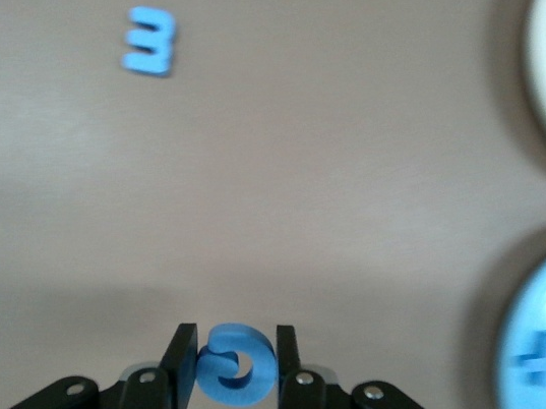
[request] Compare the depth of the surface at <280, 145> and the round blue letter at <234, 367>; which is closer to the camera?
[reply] The round blue letter at <234, 367>
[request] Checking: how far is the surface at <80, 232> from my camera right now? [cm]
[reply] 22.1 centimetres
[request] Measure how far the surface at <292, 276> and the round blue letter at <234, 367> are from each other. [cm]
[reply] 9.6 centimetres
